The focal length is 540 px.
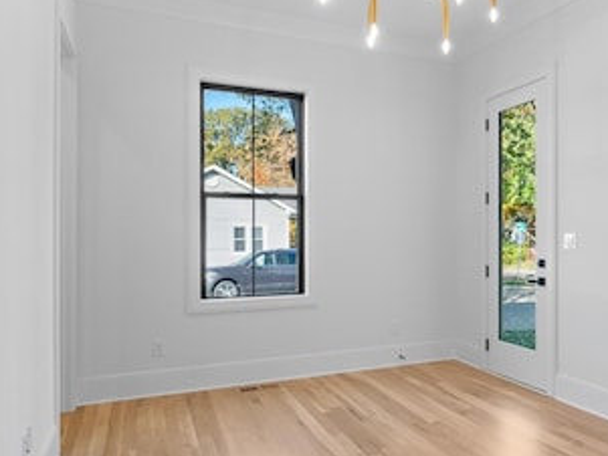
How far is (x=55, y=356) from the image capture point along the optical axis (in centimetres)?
323

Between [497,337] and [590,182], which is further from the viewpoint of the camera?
[497,337]

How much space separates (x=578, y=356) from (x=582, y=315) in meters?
0.30

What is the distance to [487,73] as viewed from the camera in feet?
15.7

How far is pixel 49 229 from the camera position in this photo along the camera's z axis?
3061mm

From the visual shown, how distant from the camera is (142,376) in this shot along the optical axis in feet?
14.2

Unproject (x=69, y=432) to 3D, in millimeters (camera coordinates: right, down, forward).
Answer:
(-1434, 1308, 3642)

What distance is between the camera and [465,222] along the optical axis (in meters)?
5.08

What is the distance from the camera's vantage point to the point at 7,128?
7.34 feet

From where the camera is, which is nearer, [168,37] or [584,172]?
[584,172]

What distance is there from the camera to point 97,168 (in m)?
4.36

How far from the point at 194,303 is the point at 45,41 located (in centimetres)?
218

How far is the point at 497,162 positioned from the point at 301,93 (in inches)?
72.0

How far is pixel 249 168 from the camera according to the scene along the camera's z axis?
15.8 feet

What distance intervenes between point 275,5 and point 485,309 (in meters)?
3.15

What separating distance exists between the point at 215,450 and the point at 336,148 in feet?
9.13

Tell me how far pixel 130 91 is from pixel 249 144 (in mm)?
977

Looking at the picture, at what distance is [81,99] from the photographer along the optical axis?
434cm

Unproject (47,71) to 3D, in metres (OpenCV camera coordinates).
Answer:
(-1.25, -0.78, 3.04)

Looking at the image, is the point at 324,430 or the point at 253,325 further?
the point at 253,325

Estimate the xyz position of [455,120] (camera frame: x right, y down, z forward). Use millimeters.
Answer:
(1542, -1069, 5289)
